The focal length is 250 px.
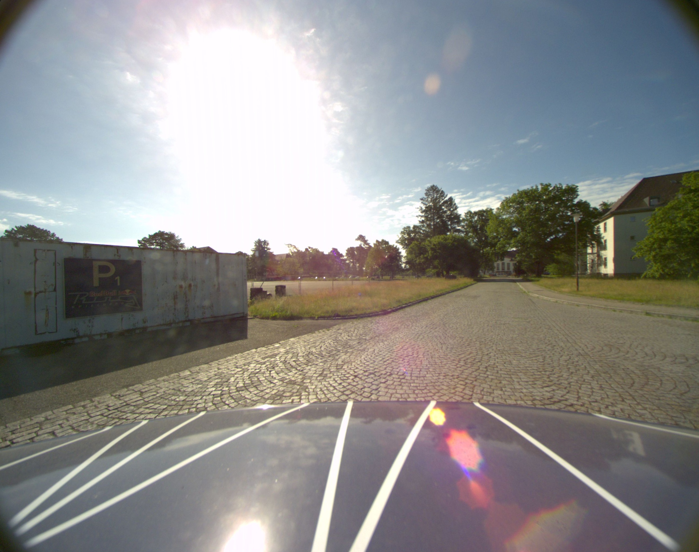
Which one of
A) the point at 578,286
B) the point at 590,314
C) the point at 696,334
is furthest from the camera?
the point at 578,286

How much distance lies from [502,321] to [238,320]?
972 cm

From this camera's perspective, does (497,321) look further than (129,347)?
Yes

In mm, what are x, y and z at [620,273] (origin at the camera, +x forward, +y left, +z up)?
(37755, -41534, 752)

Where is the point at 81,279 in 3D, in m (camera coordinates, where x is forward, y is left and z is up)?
(6.23, 6.83, -0.01)

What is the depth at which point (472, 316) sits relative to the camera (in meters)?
9.33

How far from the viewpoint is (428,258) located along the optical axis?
59868 millimetres

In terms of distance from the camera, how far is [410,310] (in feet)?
39.0

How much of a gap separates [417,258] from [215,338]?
191ft

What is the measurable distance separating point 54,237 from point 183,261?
323 feet

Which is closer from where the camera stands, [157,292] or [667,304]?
[157,292]

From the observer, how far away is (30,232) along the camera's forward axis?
62653 mm

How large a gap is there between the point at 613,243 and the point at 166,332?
218 ft

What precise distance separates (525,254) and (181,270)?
52083 millimetres

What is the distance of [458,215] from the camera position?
2795 inches

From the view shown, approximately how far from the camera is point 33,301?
5622 mm

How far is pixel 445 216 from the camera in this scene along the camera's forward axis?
243ft

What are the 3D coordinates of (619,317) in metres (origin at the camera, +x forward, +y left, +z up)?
(8.83, -9.64, -1.39)

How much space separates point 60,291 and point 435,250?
191ft

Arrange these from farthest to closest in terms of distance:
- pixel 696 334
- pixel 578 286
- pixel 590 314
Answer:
pixel 578 286 → pixel 590 314 → pixel 696 334

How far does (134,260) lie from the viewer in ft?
23.5

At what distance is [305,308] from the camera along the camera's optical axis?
10496 mm

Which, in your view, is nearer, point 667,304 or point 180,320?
point 180,320
